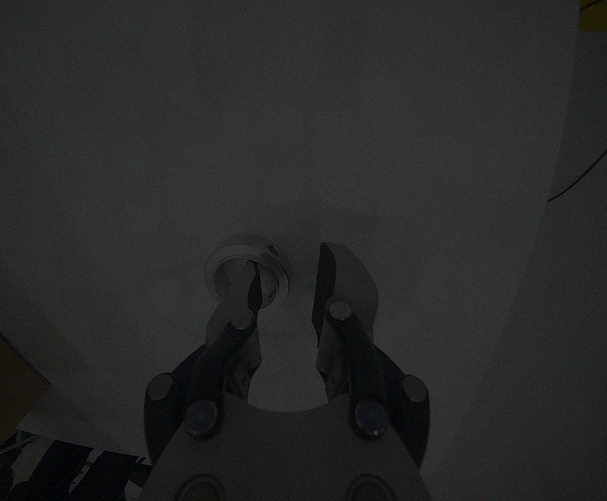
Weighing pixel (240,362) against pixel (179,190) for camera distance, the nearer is pixel (240,362).
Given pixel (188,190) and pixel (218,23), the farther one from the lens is pixel (188,190).
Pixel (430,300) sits 13.7 cm from the camera.
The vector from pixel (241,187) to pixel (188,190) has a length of 2.8 cm.
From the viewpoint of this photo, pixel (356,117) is 9.3 cm away.
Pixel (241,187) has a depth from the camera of 11.3 cm.
